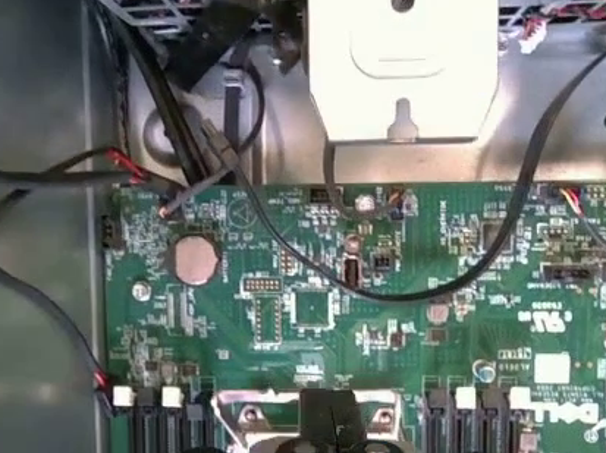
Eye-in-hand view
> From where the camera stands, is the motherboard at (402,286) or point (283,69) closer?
Point (283,69) is nearer the lens.
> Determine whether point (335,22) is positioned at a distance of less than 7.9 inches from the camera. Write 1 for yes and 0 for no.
1
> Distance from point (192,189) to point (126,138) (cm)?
Somewhere around 6.1 centimeters.
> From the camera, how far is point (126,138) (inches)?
It's about 9.9 inches away.
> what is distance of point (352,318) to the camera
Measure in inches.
I'd estimate 9.3 inches.
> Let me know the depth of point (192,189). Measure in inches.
Roughly 8.3 inches from the viewpoint.
